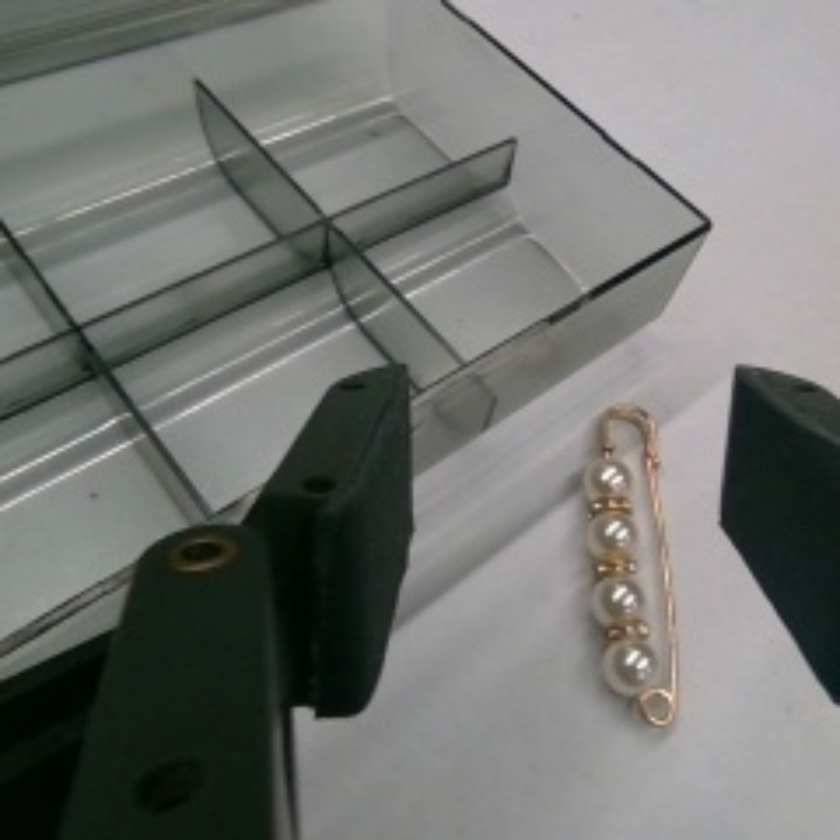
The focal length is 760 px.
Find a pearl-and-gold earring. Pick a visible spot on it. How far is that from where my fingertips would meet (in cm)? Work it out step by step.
Where the fingertips would meet: at (586, 433), depth ~ 11.2 cm
Pearl-and-gold earring: at (635, 670), depth ~ 15.3 cm
Ahead = object depth - fingertip depth = 15.3 - 11.2 = 4.1 cm
Right of the fingertips ~ 1.4 cm
Down from the fingertips ~ 4.8 cm
Distance = sqrt(ahead**2 + right**2 + down**2) = sqrt(4.1**2 + 1.4**2 + 4.8**2) = 6.5 cm
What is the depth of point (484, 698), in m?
0.151
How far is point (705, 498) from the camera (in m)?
0.185
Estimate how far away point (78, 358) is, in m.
0.156
